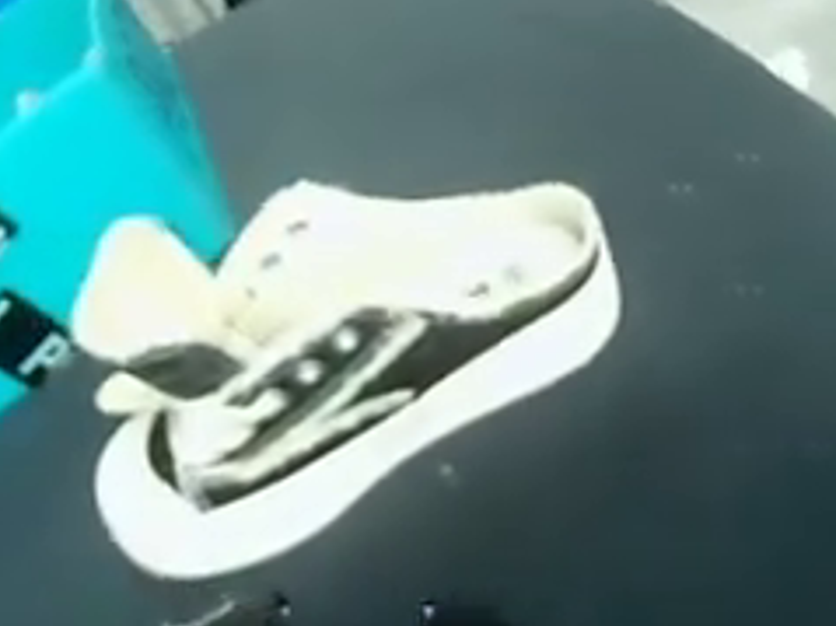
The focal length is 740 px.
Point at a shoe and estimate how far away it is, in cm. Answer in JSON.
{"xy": [358, 326], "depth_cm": 25.9}
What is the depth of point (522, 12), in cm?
51.0
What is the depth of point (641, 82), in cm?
40.9
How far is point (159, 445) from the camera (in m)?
0.32
